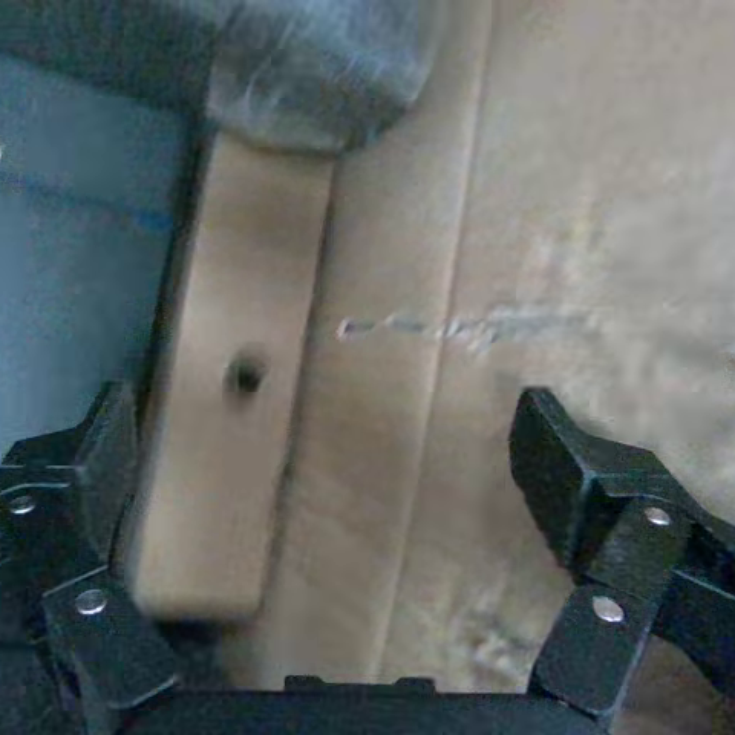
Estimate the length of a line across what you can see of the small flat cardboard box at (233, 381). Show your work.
True span ≈ 5.4 cm
Opposite edges: (164, 370), (295, 392)
Span in pixels = √((295 - 164)² + (392 - 370)²) = 133 px
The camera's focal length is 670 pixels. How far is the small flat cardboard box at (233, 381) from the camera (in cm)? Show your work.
Distance from the camera = focal length · true span / span in pixels = 670 · 5.4 / 133 = 27.2 cm
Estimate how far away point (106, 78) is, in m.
0.24
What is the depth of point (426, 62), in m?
0.21
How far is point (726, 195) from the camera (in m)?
0.13
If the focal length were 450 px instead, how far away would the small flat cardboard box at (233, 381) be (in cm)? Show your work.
Distance from the camera = focal length · true span / span in pixels = 450 · 5.4 / 133 = 18.3 cm
